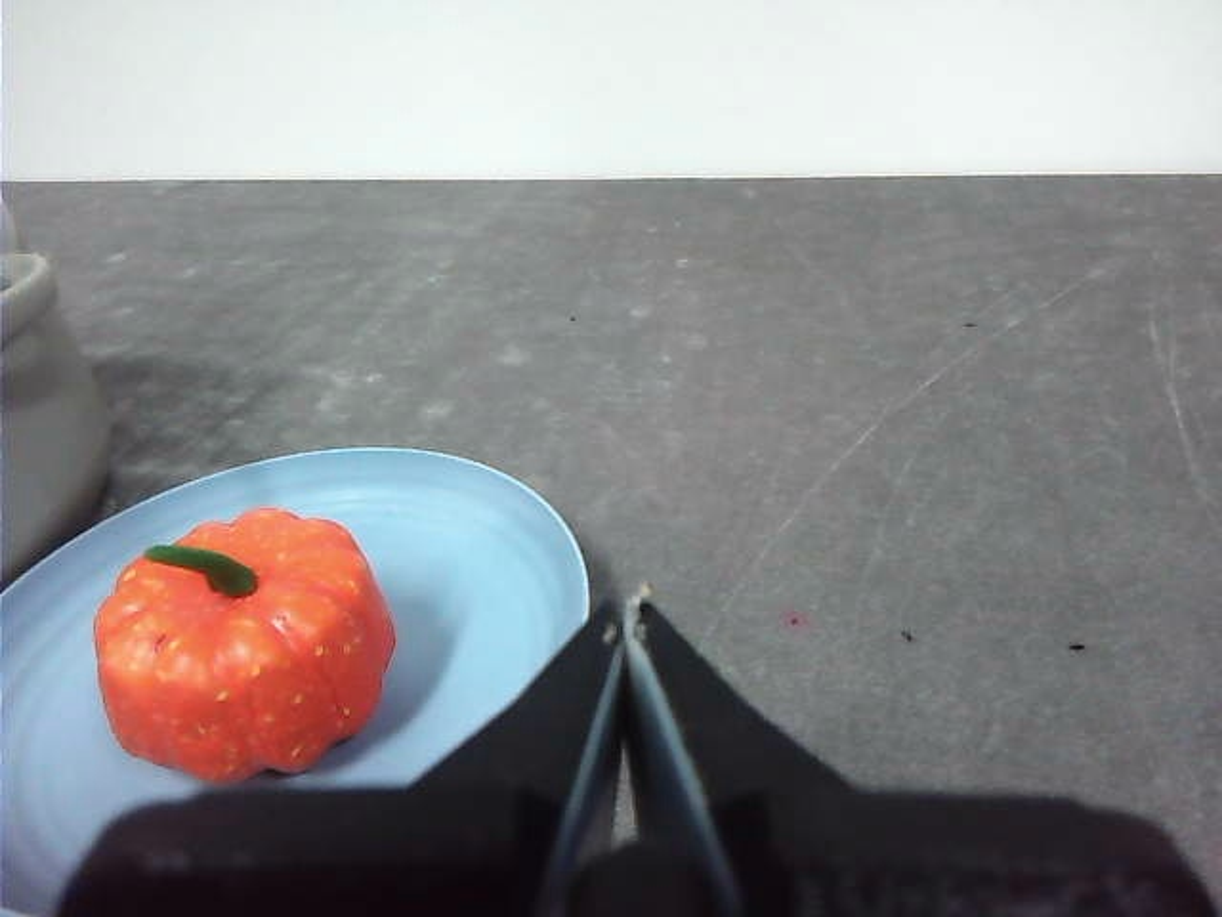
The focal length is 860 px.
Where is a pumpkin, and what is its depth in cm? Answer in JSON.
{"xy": [245, 644], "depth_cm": 22.2}
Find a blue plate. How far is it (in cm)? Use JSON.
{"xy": [478, 554], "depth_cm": 32.2}
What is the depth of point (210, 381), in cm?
45.9
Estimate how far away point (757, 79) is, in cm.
67.7
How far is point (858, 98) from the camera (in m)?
0.672
